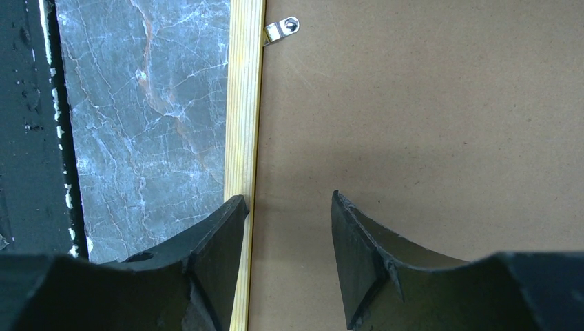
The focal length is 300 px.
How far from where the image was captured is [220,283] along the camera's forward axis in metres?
0.095

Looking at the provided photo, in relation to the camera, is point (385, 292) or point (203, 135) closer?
point (385, 292)

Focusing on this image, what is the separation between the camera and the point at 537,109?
0.493ft

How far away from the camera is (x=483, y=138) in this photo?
154mm

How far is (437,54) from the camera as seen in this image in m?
0.146

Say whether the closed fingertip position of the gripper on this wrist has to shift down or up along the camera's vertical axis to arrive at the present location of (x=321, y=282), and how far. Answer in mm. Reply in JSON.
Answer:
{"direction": "down", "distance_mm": 52}

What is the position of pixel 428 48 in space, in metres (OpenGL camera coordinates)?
(0.068, 0.058, -0.146)

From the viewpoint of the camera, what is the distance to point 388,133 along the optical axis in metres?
0.155

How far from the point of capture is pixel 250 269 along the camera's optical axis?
17.3 cm

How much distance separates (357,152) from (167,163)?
107 mm

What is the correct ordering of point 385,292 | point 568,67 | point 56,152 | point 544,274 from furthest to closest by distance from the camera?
point 56,152, point 568,67, point 385,292, point 544,274

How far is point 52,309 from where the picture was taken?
1.31 inches

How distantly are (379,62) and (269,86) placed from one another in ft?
0.185

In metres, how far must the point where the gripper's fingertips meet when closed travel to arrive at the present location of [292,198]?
0.016

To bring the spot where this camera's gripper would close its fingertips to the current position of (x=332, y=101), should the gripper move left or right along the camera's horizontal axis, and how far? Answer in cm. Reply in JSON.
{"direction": "right", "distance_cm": 2.3}

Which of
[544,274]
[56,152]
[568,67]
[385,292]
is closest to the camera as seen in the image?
[544,274]

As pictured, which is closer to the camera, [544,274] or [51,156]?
[544,274]

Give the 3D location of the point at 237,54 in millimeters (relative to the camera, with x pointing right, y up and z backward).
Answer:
(-25, 54, -142)

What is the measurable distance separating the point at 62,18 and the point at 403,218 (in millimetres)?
213

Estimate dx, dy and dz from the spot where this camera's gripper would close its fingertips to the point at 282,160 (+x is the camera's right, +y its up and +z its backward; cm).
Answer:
(-0.3, 2.0, -1.1)

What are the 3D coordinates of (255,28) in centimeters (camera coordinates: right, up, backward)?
(-1.6, 6.5, -14.0)

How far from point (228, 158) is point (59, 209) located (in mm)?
115

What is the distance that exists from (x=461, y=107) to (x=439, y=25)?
0.042 meters

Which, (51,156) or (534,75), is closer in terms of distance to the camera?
(534,75)

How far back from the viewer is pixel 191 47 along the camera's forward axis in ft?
0.517

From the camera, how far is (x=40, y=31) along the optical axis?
6.20 inches

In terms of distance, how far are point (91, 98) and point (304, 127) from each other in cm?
11.9
